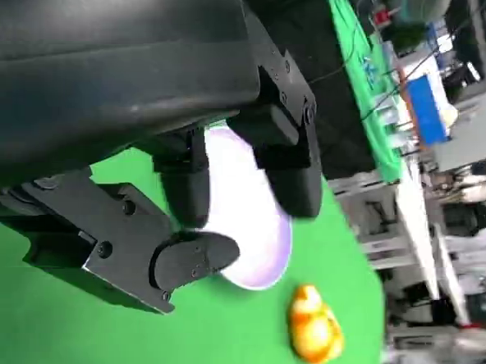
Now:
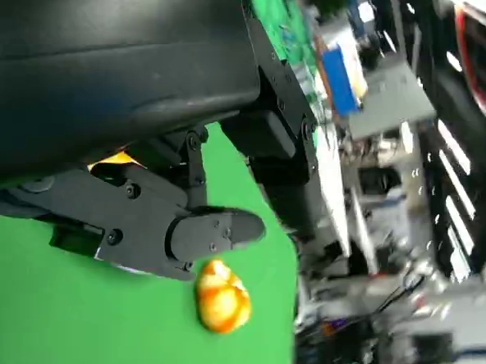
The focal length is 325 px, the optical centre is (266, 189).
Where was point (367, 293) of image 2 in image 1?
[456, 346]
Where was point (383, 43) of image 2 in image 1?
[467, 72]
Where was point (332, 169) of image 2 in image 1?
[416, 203]
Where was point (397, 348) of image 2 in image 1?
out of view
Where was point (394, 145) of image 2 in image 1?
[482, 180]
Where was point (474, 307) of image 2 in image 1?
out of view
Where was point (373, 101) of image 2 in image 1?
[462, 129]
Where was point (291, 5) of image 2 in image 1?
[371, 38]
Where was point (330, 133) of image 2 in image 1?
[413, 164]
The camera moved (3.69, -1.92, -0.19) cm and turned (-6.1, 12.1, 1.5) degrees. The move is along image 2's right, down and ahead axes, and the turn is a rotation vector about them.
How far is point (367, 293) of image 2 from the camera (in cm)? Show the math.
Match in image 1: (456, 346)
Lens distortion: small
Corrected for the turn = (456, 346) rotated by (6.1, -12.1, -1.5) degrees = (370, 290)
Disparity in x = 370 - 367 = 3 px, too small to triangulate
Estimated depth ~ 217.3 cm
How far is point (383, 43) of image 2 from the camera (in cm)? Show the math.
Match in image 1: (467, 72)
Lens distortion: small
Corrected for the turn = (467, 72) rotated by (6.1, -12.1, -1.5) degrees = (385, 41)
Disparity in x = 385 - 383 = 2 px, too small to triangulate
Estimated depth ~ 486.4 cm
